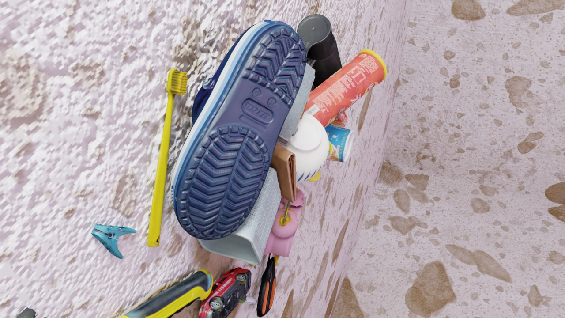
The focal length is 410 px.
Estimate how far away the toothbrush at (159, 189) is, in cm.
42.0
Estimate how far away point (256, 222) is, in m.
0.51
